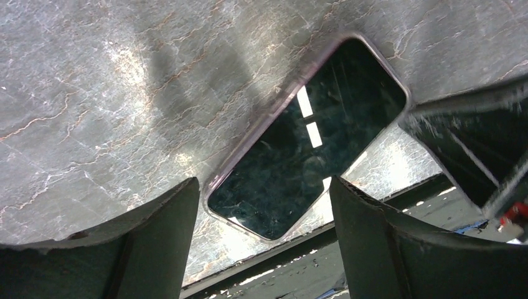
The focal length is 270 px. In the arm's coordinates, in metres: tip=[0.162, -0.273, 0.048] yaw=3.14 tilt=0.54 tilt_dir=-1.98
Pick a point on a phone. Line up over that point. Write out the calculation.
Phone: pixel (350, 99)
Spot straight below the gripper: (252, 156)
Error right in the image: about 0.065 m
Error up in the image: about 0.037 m
Image right, in the arm's axes = (cos(yaw), sin(yaw)) = (cos(3.14), sin(3.14)) = (-1.000, 0.002)
Image up, in the arm's axes = (-sin(yaw), cos(yaw)) = (-0.002, -1.000)
Move = error right * image right + error up * image up = 0.065 * (-1.000, 0.002) + 0.037 * (-0.002, -1.000) = (-0.065, -0.037) m
Goal = tip + move = (0.162, -0.273) + (-0.065, -0.037) = (0.097, -0.310) m
Distance to move = sqrt((-0.065)^2 + (-0.037)^2) = 0.075 m
Lined up before moving (within 0.02 m)? 0.075 >= 0.02, so no
